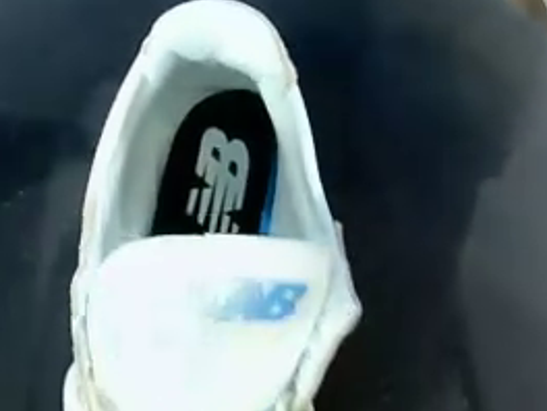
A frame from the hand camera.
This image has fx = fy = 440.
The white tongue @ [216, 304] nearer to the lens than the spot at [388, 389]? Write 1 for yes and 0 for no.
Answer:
1
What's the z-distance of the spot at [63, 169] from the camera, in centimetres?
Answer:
about 23 cm
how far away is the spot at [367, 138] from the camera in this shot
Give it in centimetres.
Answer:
about 28 cm
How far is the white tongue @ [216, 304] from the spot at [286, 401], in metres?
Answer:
about 0.04 m
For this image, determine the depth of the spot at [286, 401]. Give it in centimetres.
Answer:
about 12 cm
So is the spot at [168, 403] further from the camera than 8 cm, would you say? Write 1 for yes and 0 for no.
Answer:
1
